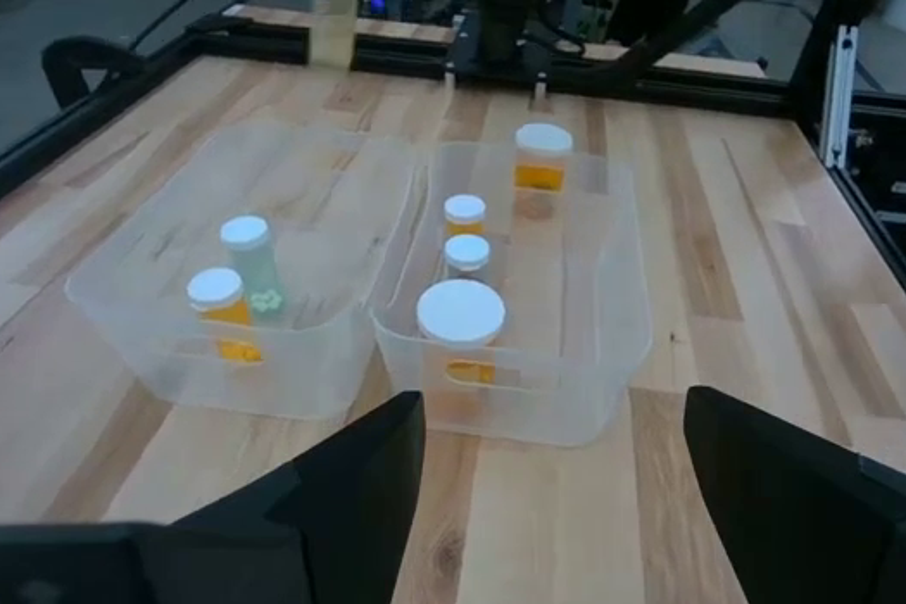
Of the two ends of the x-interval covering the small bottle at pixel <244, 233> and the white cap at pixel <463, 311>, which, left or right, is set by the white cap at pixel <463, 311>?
right
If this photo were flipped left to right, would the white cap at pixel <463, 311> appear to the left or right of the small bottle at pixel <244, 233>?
left
